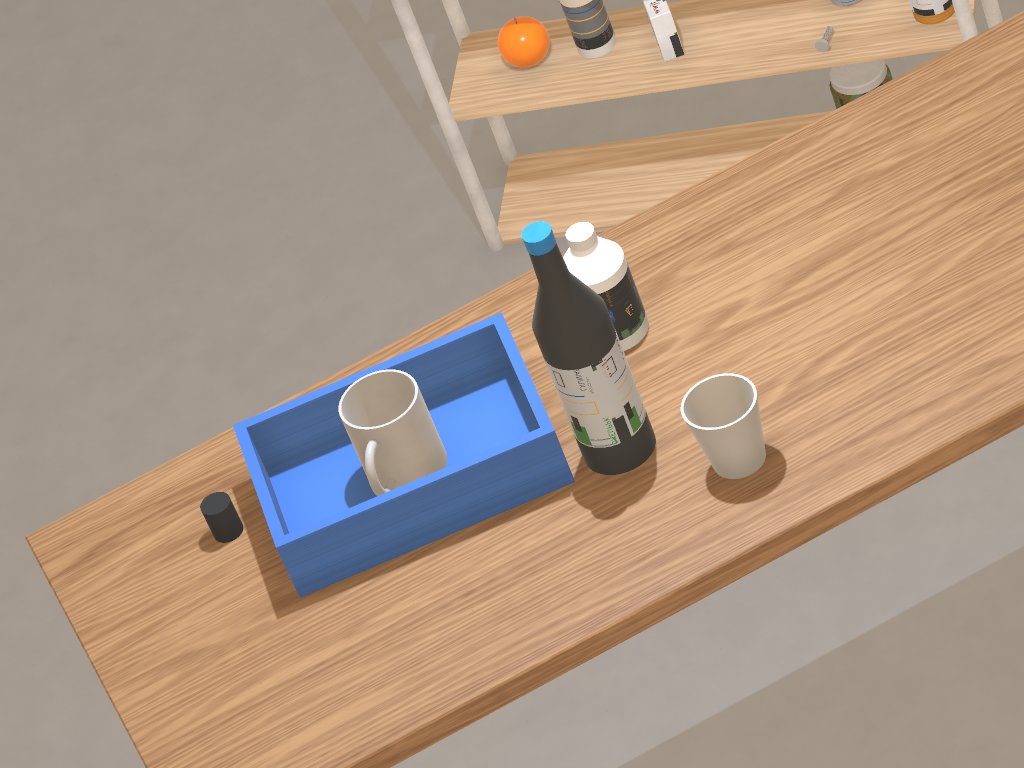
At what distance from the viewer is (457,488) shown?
410.1cm

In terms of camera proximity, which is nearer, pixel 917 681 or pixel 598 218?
pixel 917 681

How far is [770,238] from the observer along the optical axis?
4.316 metres

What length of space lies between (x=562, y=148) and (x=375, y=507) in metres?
1.805

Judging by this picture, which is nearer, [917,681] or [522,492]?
[522,492]

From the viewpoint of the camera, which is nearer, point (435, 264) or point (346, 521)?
point (346, 521)

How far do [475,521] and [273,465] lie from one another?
0.254m

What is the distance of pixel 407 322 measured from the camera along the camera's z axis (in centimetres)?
564.9

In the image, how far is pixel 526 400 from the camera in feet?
13.839

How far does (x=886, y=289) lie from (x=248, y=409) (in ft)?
5.236

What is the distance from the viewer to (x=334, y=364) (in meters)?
5.631

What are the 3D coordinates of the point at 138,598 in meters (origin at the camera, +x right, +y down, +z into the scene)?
(-0.381, 0.219, 4.202)

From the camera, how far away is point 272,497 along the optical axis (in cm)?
416.8

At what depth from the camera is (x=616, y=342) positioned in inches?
159.29

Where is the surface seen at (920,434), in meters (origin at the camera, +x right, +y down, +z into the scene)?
(0.401, 0.050, 4.045)

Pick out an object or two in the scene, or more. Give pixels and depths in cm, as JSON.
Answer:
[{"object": "cup", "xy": [726, 423], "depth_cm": 409.7}]

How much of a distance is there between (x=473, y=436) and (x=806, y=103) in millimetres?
1638

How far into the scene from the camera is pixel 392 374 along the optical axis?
13.720ft
